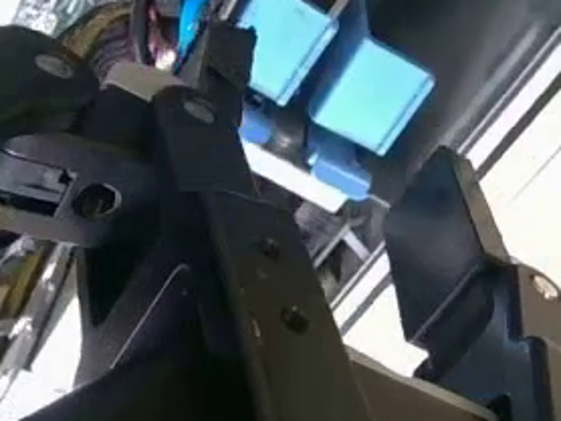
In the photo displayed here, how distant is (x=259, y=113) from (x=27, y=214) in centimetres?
10.9

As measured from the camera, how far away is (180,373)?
0.078m

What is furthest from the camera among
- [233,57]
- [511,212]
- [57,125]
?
[511,212]

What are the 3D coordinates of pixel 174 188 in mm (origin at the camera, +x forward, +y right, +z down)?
(97, -13, -3)

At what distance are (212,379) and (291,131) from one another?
14.1 cm

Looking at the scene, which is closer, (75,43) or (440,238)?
(440,238)

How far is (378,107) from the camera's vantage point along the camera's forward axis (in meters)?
0.201

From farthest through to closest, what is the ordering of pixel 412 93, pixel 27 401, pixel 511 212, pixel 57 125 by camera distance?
pixel 511 212 > pixel 27 401 > pixel 412 93 > pixel 57 125

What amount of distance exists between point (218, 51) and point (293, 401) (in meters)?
0.078

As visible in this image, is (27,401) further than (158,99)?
Yes

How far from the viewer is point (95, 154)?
0.099 m

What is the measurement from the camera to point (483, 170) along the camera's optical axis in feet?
0.649

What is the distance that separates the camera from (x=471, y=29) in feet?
0.761

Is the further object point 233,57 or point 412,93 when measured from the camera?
point 412,93

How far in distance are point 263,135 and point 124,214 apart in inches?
3.95

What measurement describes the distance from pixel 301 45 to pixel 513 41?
5.9cm

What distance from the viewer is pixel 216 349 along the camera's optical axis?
8.0cm

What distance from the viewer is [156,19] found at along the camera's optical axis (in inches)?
9.99

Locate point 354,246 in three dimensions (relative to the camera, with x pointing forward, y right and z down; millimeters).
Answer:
(233, 22, 10)

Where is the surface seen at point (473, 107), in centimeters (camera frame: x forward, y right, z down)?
(21.0, 5.1, -2.8)

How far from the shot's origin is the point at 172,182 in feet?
0.322

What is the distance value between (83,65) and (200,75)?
2.8 centimetres

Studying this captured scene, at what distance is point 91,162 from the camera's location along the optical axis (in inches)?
3.91
